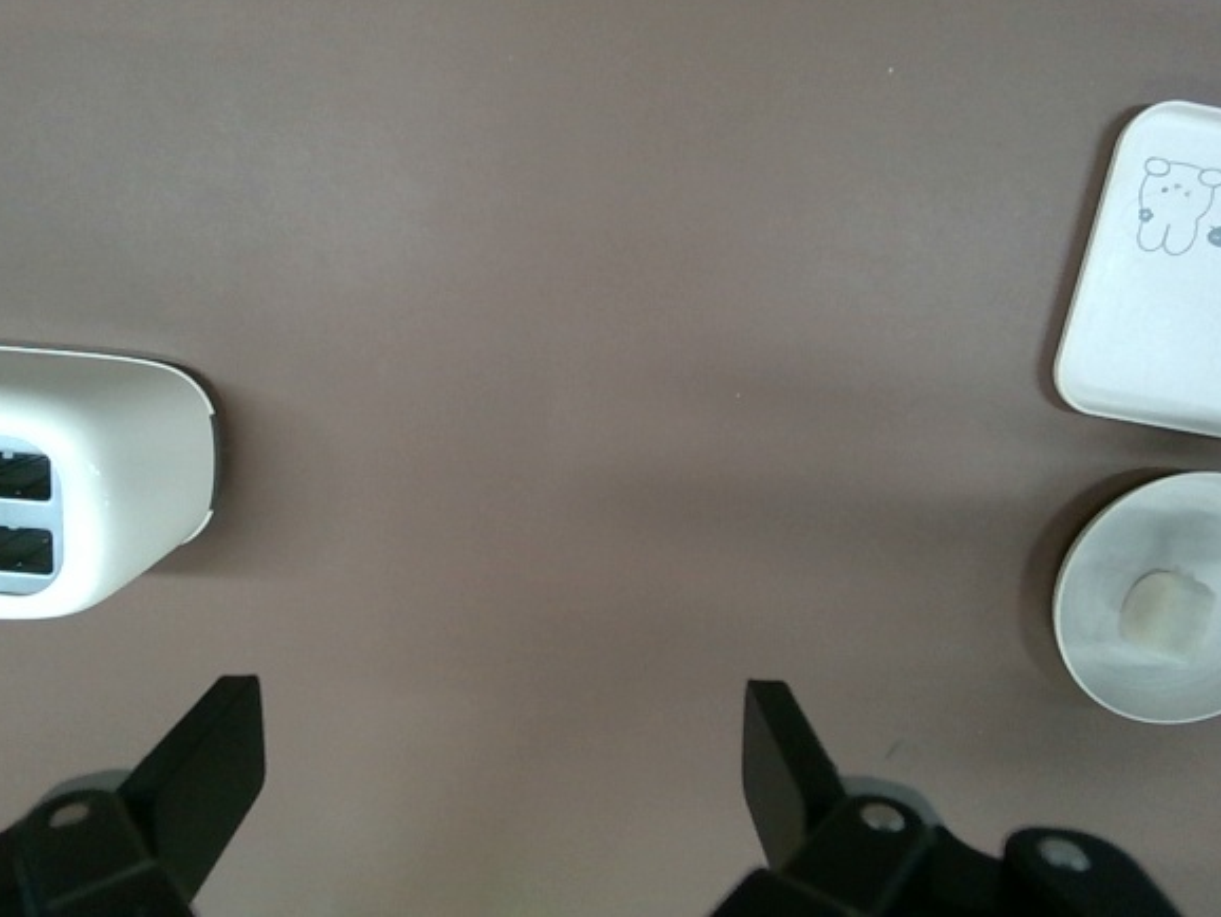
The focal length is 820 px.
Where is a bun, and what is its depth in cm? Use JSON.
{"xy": [1165, 607], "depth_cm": 61.0}
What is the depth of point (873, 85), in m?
0.560
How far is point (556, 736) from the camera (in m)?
0.633
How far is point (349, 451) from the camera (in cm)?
59.2
